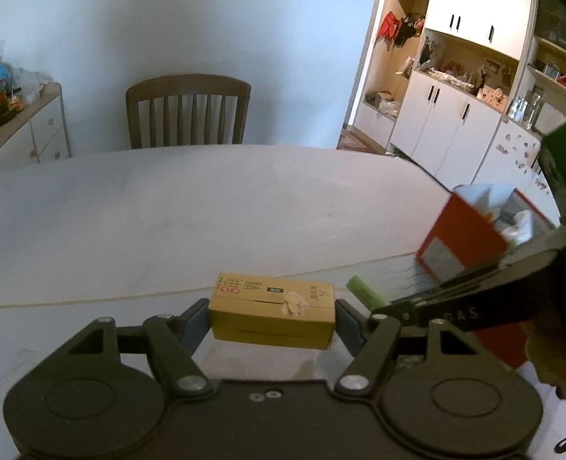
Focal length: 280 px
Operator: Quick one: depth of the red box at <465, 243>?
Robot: 253 millimetres
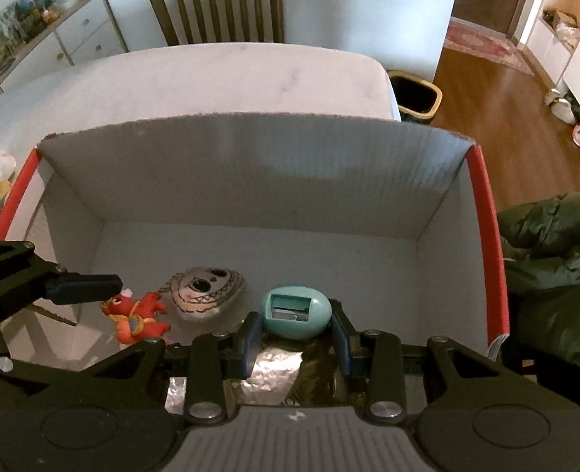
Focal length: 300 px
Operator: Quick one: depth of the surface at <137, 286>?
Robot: 216 millimetres
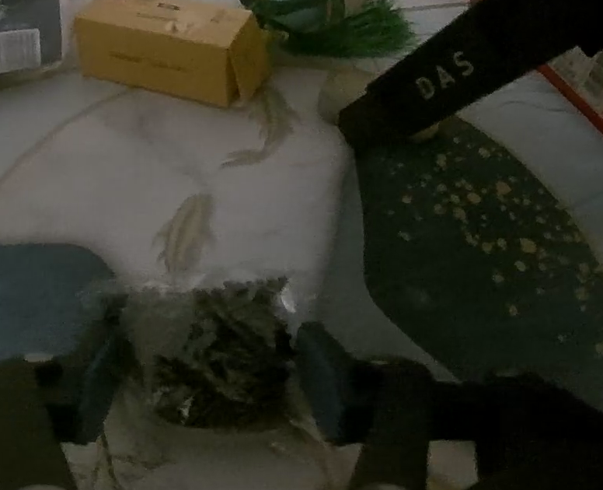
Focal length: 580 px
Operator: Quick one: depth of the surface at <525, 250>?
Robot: 210 millimetres
